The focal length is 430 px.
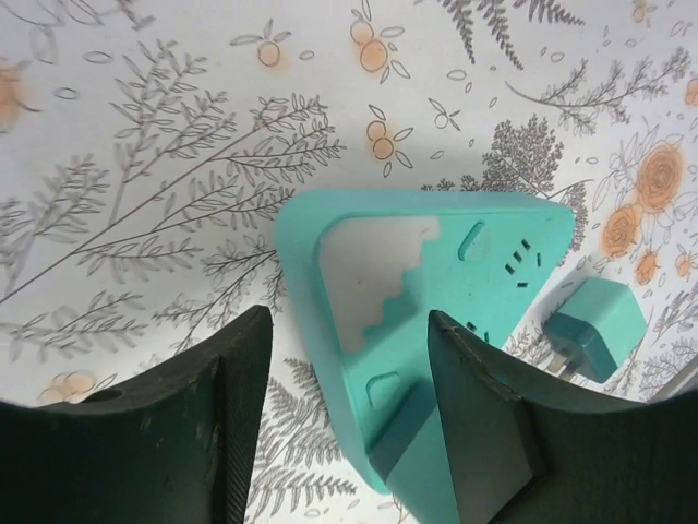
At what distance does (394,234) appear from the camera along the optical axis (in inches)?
5.57

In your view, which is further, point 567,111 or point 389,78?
point 567,111

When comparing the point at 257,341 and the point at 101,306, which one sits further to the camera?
the point at 101,306

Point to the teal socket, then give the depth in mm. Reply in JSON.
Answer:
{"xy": [436, 296], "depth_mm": 161}

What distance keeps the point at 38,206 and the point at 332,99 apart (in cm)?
11.2

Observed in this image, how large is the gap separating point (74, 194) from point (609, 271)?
0.277m

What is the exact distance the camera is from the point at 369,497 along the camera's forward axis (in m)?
0.224

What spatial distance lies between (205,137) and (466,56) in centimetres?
11.9

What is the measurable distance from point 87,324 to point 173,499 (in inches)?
4.20

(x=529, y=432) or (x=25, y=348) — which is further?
(x=25, y=348)

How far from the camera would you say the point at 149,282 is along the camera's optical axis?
16.1 cm

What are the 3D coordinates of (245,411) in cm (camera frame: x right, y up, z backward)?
(-2.7, -4.0, -11.5)

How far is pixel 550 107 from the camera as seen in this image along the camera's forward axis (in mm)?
213

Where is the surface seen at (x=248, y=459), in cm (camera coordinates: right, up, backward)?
(-2.7, -5.4, -11.7)

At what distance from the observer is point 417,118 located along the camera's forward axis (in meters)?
0.187

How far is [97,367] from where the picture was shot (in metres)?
0.160

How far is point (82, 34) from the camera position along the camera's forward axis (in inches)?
5.38

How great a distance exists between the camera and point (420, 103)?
0.186 metres
